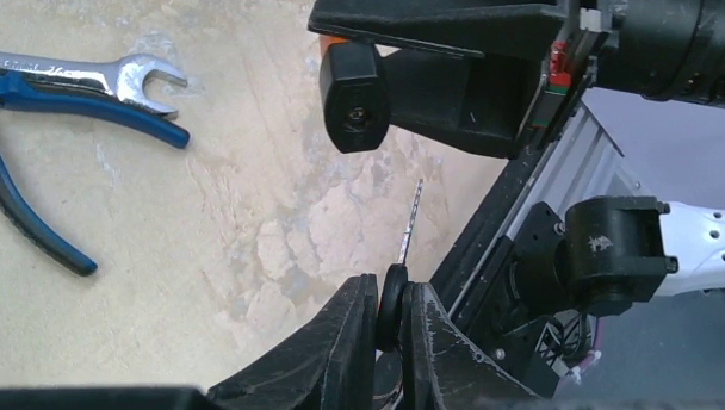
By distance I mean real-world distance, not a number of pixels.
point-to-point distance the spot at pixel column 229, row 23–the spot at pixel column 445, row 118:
28.3 centimeters
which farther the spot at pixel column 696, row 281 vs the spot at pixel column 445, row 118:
the spot at pixel column 696, row 281
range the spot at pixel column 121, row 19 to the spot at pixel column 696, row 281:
46.0 centimeters
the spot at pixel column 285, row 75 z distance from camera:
44.1 centimeters
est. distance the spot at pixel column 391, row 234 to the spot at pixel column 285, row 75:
16.1 centimeters
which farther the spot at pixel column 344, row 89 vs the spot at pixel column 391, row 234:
the spot at pixel column 391, row 234
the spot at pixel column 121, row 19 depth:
38.6 centimeters
